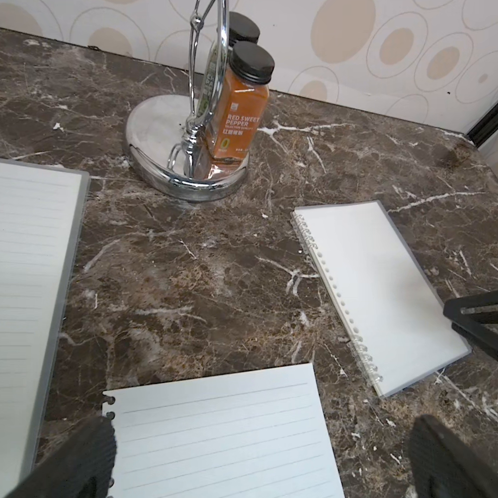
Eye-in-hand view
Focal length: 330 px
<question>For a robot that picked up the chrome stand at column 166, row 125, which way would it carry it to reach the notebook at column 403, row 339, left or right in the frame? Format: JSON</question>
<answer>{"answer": "right"}</answer>
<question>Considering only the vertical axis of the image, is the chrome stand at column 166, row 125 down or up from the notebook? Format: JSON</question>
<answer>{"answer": "up"}</answer>
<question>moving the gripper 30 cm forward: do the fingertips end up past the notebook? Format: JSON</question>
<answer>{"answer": true}</answer>
